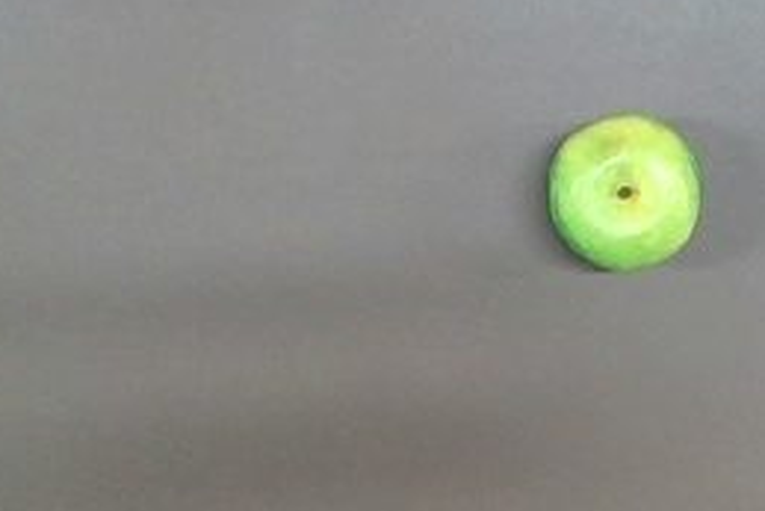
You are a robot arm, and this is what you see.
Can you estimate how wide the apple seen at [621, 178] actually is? 2.9 inches
